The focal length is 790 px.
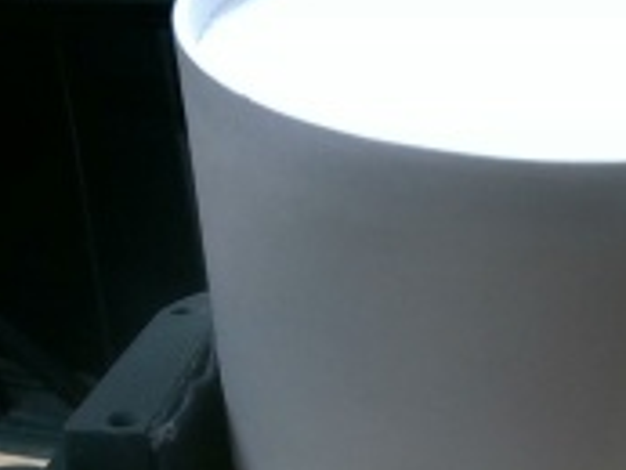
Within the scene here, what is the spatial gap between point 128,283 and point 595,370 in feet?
4.755

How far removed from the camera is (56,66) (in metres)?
1.252

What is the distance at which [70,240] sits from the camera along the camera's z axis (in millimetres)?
1398

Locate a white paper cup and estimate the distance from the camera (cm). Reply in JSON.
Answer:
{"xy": [519, 319], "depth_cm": 4.8}

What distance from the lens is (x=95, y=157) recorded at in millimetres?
1337

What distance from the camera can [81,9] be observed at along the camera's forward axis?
1190 mm

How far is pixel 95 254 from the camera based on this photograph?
138.6cm

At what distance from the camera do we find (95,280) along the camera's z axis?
141.6 cm

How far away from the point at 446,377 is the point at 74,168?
133.6 cm

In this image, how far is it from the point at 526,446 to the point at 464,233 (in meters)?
0.017

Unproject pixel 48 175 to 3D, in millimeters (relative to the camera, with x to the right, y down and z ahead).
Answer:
(-422, -94, 1352)

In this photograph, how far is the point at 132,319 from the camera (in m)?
1.485

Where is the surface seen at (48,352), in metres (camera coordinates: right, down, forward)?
(-0.495, 0.226, 1.551)

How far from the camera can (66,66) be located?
49.49 inches
